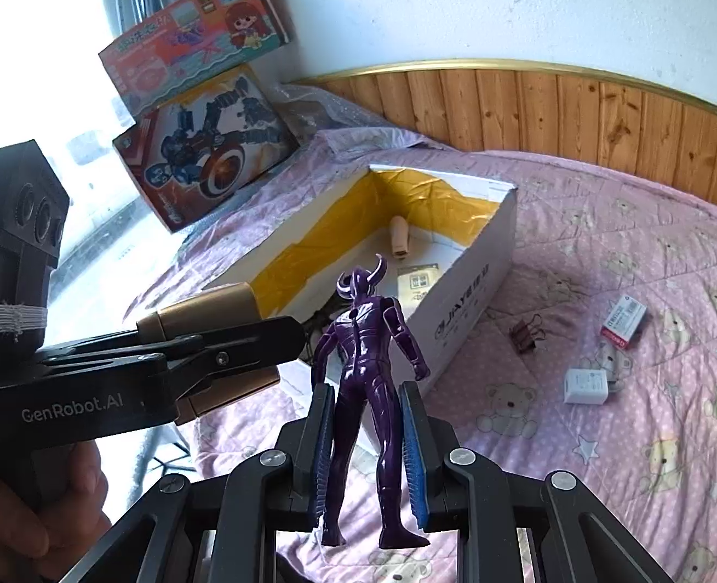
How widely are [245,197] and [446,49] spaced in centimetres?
61.3

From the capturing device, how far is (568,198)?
1.695ft

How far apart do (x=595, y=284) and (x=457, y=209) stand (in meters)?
0.213

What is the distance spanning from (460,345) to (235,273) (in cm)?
26.1

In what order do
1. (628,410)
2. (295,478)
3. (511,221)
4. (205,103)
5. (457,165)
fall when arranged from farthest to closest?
(205,103) > (457,165) > (511,221) > (628,410) > (295,478)

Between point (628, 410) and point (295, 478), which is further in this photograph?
point (628, 410)

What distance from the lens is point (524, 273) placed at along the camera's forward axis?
40.7cm

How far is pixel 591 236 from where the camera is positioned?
0.430 m

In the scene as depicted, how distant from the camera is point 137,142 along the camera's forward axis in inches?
26.34

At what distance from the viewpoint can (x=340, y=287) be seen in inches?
6.36

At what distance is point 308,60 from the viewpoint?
84.0 centimetres

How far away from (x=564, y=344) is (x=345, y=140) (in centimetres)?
71.9

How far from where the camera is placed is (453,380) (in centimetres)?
32.4

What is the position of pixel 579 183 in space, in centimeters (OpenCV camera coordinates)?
(43.9, -22.1, 54.6)

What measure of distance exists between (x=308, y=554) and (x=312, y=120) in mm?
983

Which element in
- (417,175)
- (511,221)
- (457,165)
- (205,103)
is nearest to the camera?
(511,221)

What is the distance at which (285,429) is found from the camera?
0.093 m

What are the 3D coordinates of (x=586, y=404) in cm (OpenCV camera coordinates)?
(22.2, 10.7, 25.9)

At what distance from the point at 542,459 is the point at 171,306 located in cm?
29.9

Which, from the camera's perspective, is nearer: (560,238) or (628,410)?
(628,410)

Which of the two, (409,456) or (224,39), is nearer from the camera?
(409,456)

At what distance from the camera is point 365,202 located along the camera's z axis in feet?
1.638

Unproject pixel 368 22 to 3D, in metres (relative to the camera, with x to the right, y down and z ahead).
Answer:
(0.022, -0.680, 0.654)
